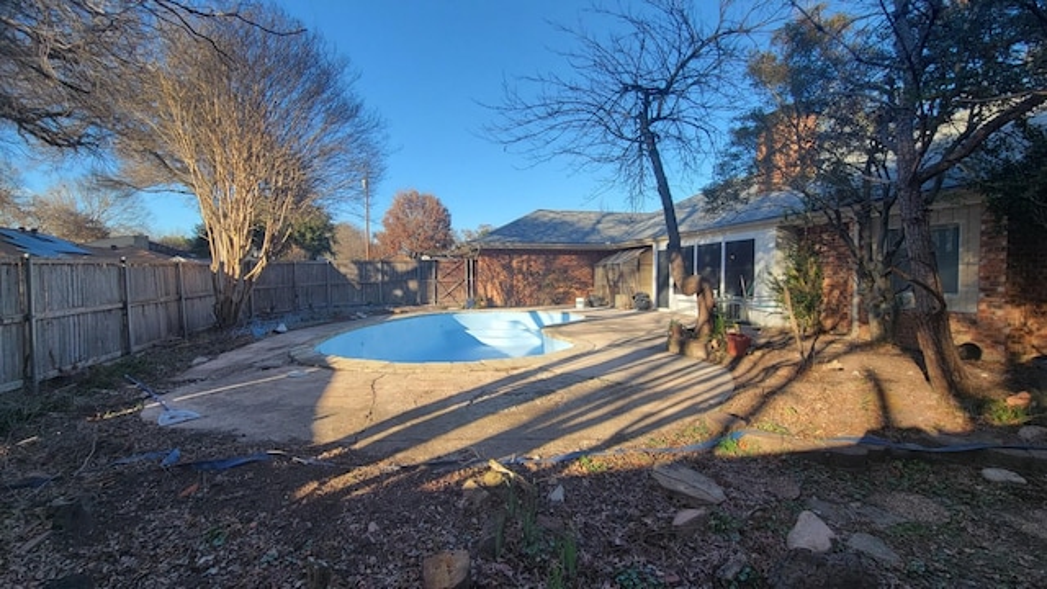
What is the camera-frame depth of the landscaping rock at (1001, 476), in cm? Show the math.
Edge pixels: (981, 474), (1025, 478)
Actual size parallel to the image plane ≈ 33.2 cm
Size in the image = √((1025 - 981)² + (478 - 474)²) = 44 px
Focal length ≈ 460 px
Depth = focal length × actual size / size in the image = 460 × 33.2 / 44 = 347.1 cm
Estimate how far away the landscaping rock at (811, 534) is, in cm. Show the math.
Edge pixels: (786, 536), (835, 535)
Actual size parallel to the image plane ≈ 27.8 cm
Size in the image = √((835 - 786)² + (536 - 535)²) = 49 px
Depth = focal length × actual size / size in the image = 460 × 27.8 / 49 = 261.0 cm
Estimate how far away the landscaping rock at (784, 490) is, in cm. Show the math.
Edge pixels: (768, 487), (800, 490)
Actual size parallel to the image plane ≈ 23.4 cm
Size in the image = √((800 - 768)² + (490 - 487)²) = 32 px
Depth = focal length × actual size / size in the image = 460 × 23.4 / 32 = 336.4 cm
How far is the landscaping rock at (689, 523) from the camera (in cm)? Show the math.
Edge pixels: (671, 521), (706, 521)
Actual size parallel to the image plane ≈ 21.1 cm
Size in the image = 706 - 671 = 35 px
Depth = focal length × actual size / size in the image = 460 × 21.1 / 35 = 277.3 cm
